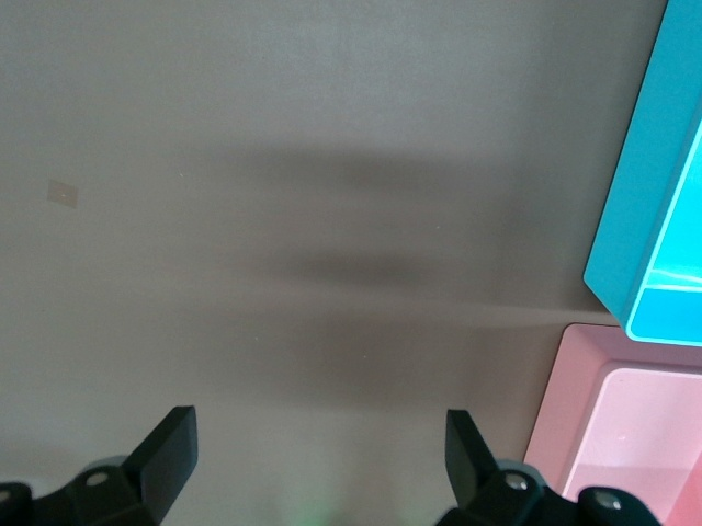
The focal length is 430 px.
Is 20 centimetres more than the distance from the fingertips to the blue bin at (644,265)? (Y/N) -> N
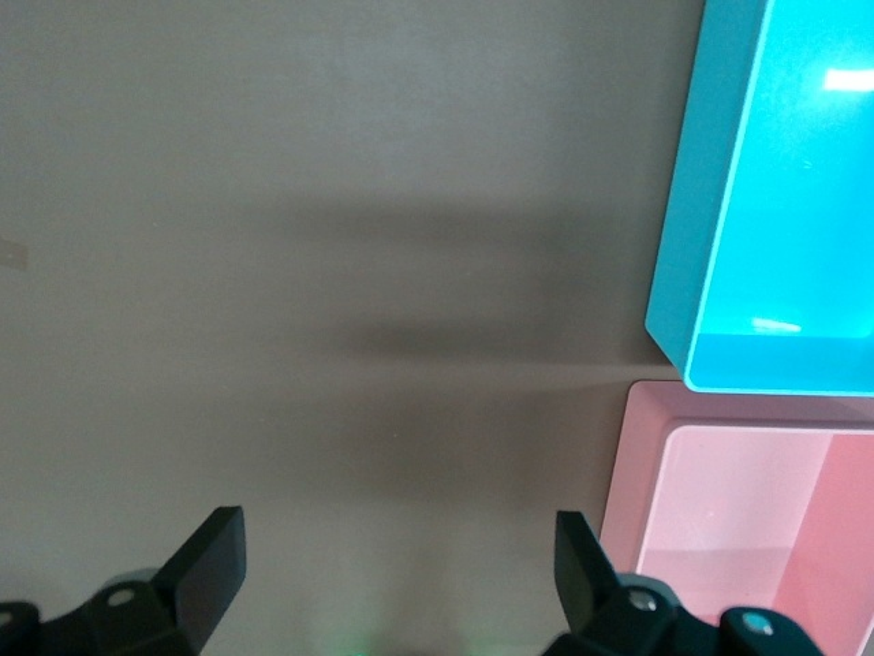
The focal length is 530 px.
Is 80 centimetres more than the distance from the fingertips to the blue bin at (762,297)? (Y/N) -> Y
